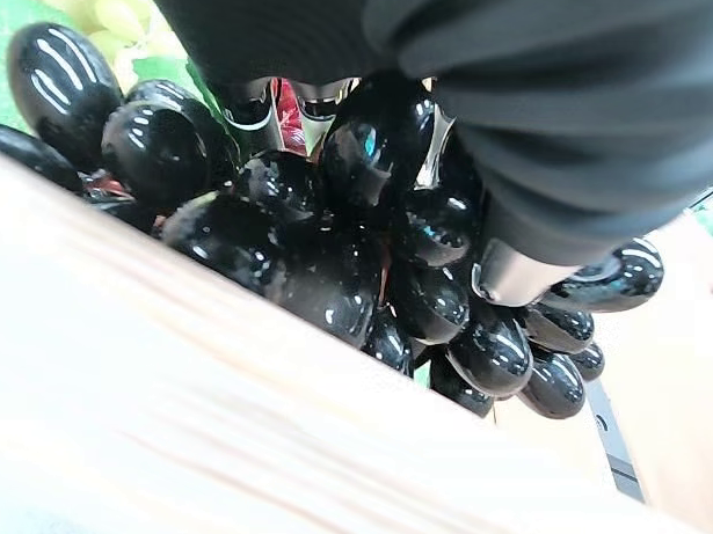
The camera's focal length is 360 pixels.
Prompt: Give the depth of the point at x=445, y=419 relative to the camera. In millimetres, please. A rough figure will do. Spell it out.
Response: sixty-seven millimetres

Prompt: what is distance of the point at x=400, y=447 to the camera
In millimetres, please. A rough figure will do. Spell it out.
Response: sixty-two millimetres

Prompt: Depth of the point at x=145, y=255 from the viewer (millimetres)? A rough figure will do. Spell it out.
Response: sixty-two millimetres

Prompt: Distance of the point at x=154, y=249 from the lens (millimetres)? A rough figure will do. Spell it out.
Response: sixty-four millimetres

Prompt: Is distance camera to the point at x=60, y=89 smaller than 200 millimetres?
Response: yes

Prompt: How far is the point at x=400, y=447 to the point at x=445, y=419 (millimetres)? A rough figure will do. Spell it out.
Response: eleven millimetres

